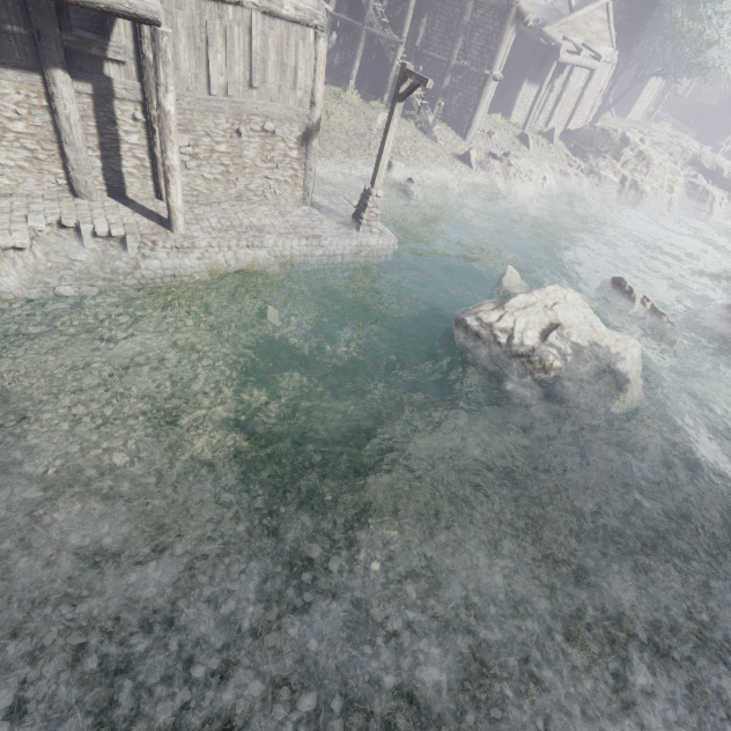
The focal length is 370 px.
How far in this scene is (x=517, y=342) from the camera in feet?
33.5

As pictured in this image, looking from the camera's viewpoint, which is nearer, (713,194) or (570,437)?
(570,437)

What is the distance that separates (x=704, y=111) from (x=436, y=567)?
74.9m

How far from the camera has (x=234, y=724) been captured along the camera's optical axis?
4.78m

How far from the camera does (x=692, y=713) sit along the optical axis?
5.73 meters

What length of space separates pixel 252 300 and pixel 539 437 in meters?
9.01

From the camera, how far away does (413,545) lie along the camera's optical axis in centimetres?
699

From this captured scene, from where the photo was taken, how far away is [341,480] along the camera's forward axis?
302 inches

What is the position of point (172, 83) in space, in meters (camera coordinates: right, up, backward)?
(-4.40, 6.44, -8.45)

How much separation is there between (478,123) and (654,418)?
2191 centimetres

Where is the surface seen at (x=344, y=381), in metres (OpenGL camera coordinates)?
(-0.56, -0.41, -9.76)

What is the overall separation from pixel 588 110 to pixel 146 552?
4368 centimetres

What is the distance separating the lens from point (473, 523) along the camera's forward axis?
757 centimetres

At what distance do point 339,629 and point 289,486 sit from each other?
8.47 ft

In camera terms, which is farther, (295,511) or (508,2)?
(508,2)

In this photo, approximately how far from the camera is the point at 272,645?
5456 mm

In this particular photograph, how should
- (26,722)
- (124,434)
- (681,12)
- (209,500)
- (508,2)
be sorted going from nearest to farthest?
1. (26,722)
2. (209,500)
3. (124,434)
4. (508,2)
5. (681,12)

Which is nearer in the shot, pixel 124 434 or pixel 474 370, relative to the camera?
pixel 124 434

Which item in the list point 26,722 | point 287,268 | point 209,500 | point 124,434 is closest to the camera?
point 26,722

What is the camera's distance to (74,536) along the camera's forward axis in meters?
5.96

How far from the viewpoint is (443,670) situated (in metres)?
5.63

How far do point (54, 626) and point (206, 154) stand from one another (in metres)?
12.2

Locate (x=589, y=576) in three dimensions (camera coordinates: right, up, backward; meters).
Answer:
(4.35, -4.11, -7.21)
